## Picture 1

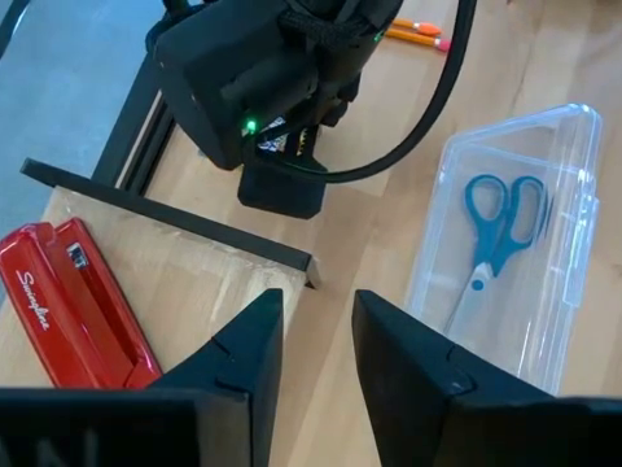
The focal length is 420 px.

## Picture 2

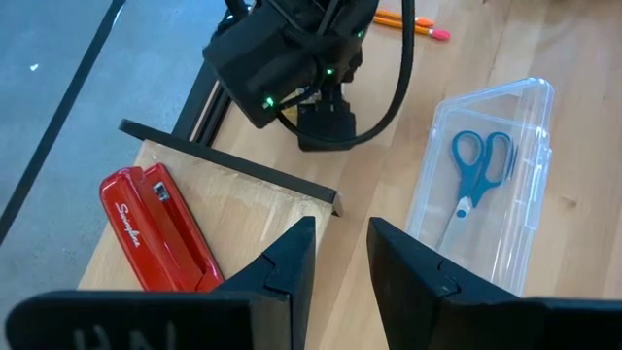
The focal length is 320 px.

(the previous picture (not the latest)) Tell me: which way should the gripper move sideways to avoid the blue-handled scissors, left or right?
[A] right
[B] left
B
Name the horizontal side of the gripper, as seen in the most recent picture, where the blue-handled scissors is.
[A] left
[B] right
B
